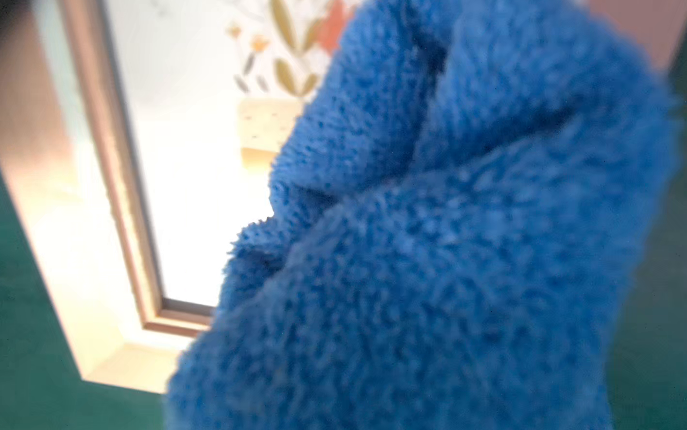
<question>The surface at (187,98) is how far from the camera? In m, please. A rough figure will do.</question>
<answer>It's about 0.10 metres away.</answer>
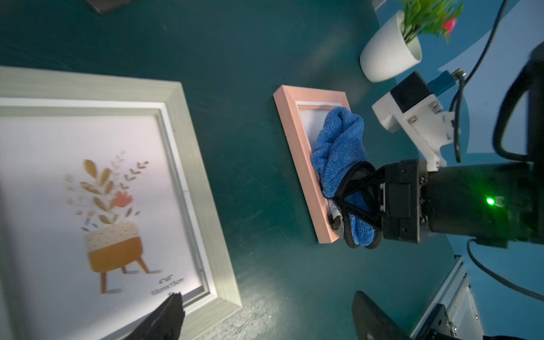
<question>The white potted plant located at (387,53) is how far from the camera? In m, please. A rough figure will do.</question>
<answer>It's about 0.36 metres away.</answer>
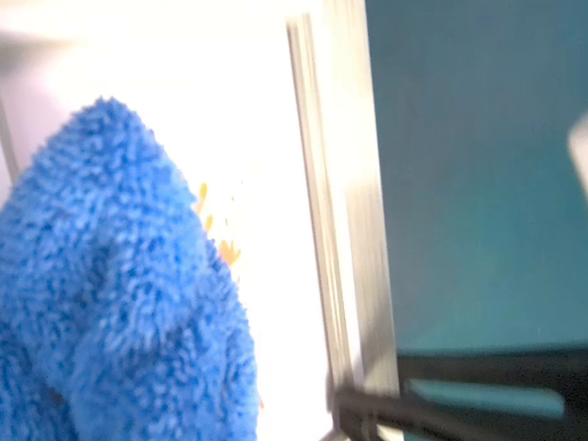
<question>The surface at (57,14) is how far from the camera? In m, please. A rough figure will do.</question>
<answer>It's about 0.09 metres away.</answer>
